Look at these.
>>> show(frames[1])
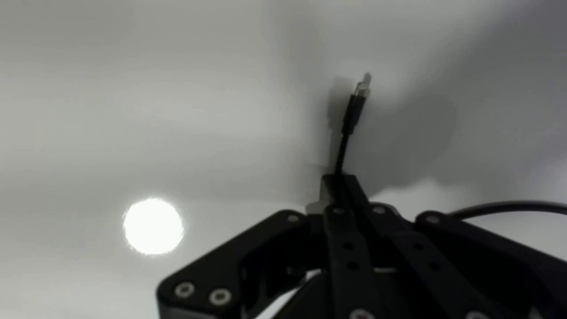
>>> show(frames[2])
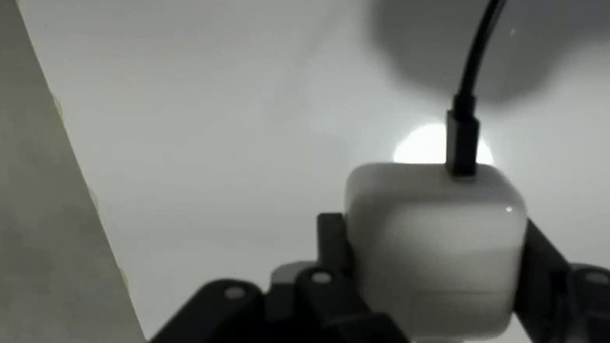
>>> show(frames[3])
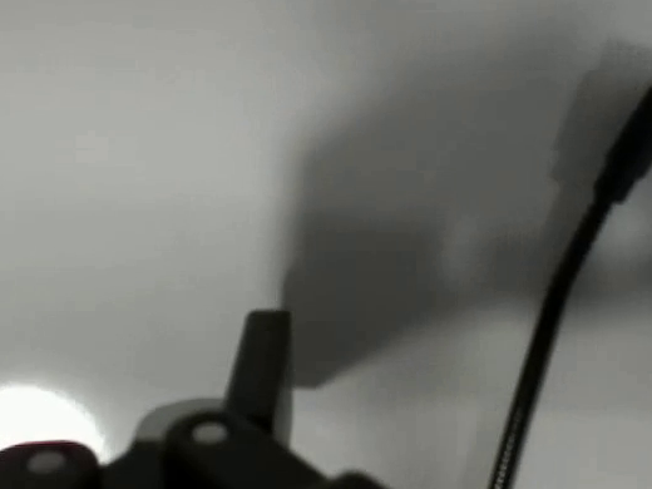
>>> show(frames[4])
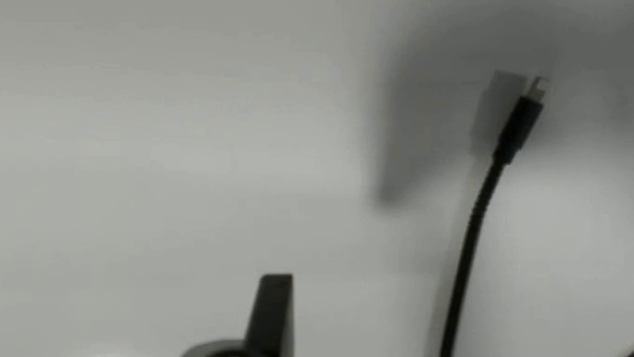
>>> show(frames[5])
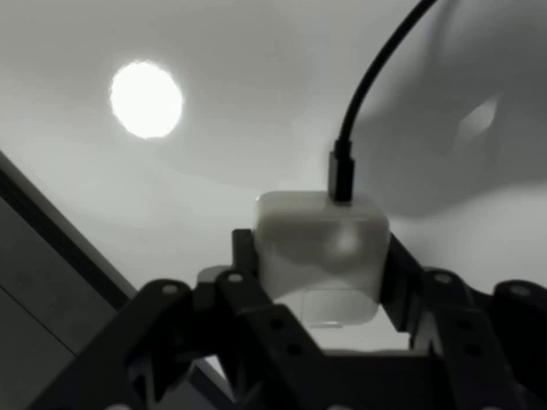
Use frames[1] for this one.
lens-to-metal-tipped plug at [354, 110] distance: 158 millimetres
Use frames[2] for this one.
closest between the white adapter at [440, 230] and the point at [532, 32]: the white adapter at [440, 230]
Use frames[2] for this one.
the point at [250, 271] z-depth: 288 millimetres
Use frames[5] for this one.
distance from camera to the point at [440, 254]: 215 millimetres
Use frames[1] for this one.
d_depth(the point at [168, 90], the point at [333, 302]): 96 millimetres
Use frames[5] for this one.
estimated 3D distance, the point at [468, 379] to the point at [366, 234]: 67 millimetres
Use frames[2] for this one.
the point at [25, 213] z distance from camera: 1447 millimetres
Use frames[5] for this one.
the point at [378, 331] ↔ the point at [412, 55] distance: 150 millimetres
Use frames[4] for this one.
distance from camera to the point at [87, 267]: 219 millimetres
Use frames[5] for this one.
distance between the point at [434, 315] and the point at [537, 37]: 119 millimetres
